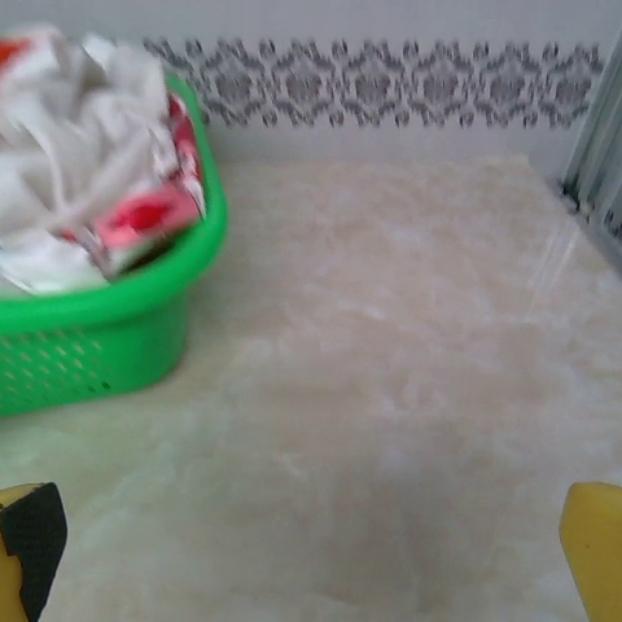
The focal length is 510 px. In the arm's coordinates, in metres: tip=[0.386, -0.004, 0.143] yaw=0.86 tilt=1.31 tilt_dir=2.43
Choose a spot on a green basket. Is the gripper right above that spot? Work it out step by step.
Green basket: at (0, 357)
Where the gripper would land: below the picture
Gap right in the picture ≈ -0.130 m
Gap up in the picture ≈ 0.103 m
Picture right, in the arm's axes = (cos(yaw), sin(yaw)) = (cos(0.86), sin(0.86)) = (0.652, 0.758)
Picture up, in the arm's axes = (-sin(yaw), cos(yaw)) = (-0.758, 0.652)
Move = gap right · picture right + gap up · picture up = -0.130 · (0.652, 0.758) + 0.103 · (-0.758, 0.652) = (-0.163, -0.031) m
Target = tip + move = (0.386, -0.004) + (-0.163, -0.031) = (0.223, -0.035) m
Length of the move = √((-0.163)² + (-0.031)²) = 0.166 m
Lined up (within 0.02 m)? 0.166 ≥ 0.02, so no
